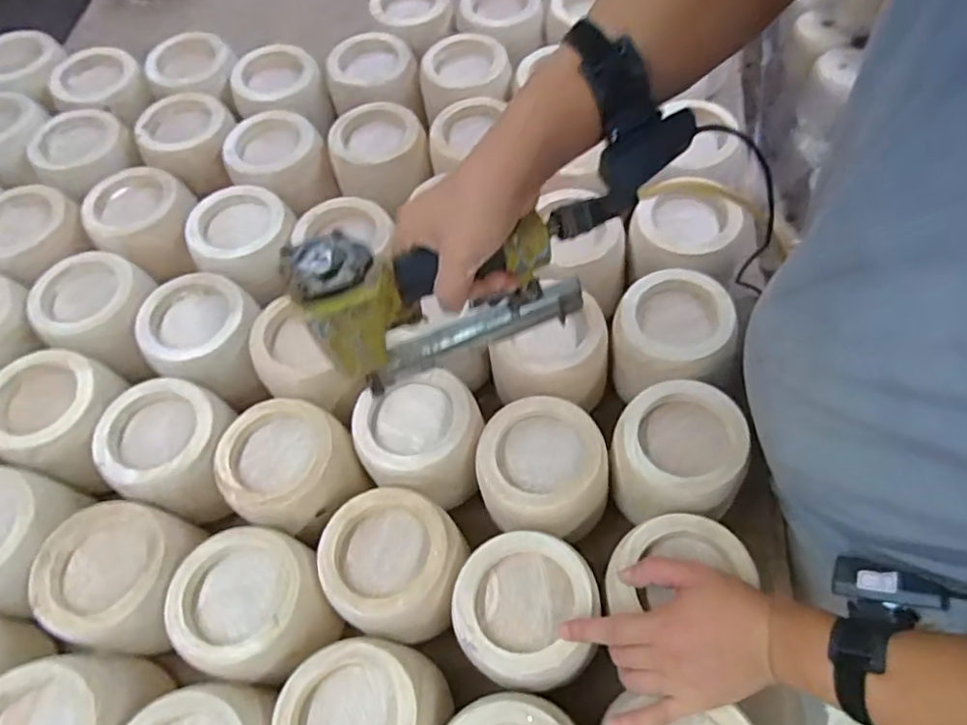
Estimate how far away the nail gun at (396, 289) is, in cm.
48.4
